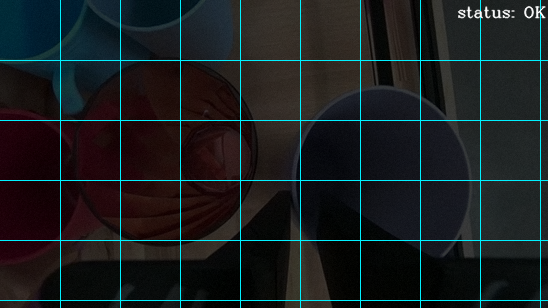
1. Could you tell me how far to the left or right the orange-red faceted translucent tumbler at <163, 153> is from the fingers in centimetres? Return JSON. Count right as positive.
{"right_cm": -10}
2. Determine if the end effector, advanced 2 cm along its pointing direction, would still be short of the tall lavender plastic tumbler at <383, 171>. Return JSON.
{"value": true}
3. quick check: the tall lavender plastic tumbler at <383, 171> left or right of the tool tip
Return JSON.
{"value": "right"}
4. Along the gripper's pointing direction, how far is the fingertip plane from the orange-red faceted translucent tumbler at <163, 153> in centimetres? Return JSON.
{"value_cm": 10}
